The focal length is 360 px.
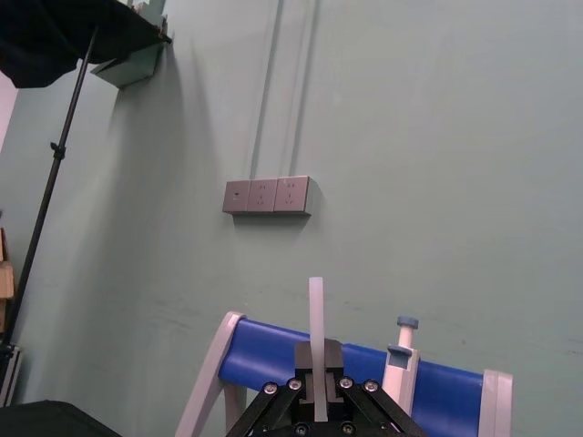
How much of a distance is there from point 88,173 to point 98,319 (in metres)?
0.673

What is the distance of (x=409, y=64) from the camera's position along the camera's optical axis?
82.7 cm

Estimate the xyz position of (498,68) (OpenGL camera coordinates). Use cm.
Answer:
(41.0, 31.4, -71.6)

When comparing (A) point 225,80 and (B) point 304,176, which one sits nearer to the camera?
(B) point 304,176

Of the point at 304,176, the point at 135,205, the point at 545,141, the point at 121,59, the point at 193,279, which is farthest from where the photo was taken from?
the point at 121,59

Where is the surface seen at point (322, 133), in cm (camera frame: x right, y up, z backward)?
(7.1, 23.2, -91.6)

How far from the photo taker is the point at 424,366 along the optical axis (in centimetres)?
31.1

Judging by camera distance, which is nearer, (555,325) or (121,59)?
(555,325)

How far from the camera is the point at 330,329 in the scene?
780mm

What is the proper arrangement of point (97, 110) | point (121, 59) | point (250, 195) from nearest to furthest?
point (250, 195) < point (121, 59) < point (97, 110)

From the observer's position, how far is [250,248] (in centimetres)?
96.0

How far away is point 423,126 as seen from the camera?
0.774 metres

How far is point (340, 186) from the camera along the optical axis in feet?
2.794

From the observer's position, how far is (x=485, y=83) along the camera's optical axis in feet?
2.375

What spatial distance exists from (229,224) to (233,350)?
64.8 centimetres

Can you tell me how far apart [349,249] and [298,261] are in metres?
0.134

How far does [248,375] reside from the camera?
380 millimetres

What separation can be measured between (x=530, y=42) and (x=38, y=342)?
1905 mm

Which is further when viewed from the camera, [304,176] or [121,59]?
[121,59]

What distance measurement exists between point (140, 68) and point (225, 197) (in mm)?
826

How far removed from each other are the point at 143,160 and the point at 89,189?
36.8 centimetres

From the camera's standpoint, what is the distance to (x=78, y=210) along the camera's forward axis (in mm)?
1544

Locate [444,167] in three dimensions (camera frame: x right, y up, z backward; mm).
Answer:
(305, 115, -728)
